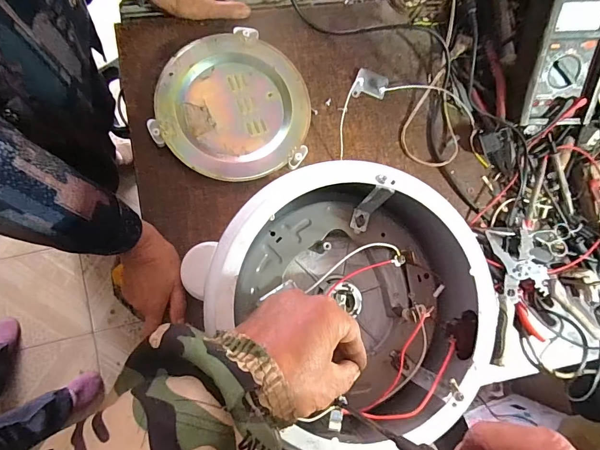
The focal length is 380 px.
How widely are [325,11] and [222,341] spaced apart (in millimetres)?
517

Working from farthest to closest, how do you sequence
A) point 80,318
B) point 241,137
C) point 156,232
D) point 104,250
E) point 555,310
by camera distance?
point 80,318, point 555,310, point 241,137, point 156,232, point 104,250

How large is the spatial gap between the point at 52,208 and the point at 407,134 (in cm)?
46.6

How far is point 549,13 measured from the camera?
50.5 centimetres

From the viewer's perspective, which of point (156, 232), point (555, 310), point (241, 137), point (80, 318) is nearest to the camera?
point (156, 232)

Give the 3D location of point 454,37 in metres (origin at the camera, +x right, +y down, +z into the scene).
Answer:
(0.230, -0.281, 0.584)

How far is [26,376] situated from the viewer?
1006 millimetres

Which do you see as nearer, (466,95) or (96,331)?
(466,95)

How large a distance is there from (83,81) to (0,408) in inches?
39.49

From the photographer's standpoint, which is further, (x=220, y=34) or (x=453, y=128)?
(x=453, y=128)

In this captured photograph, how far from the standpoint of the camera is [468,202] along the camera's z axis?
57.3cm

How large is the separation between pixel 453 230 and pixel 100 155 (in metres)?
0.473

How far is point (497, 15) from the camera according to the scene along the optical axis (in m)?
0.605

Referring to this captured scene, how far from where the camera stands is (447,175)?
57.2cm

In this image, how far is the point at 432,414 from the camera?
0.318m

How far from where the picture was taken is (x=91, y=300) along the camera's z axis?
1.090 m

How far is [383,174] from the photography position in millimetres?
338

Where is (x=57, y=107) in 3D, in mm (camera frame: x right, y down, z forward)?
(-292, -141, 437)

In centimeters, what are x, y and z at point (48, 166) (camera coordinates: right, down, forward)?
(-21.7, -5.0, 31.3)

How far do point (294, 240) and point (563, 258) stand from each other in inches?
17.96

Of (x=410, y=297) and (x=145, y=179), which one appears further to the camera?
(x=145, y=179)

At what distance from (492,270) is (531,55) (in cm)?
29.7

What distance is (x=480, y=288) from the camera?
0.342m
